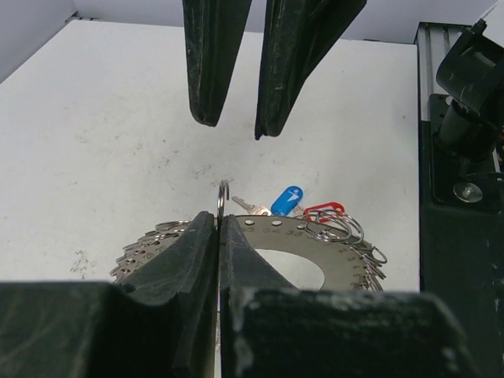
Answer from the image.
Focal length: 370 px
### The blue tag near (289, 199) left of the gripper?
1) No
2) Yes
1

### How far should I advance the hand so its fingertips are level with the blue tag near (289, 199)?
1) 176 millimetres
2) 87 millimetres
1

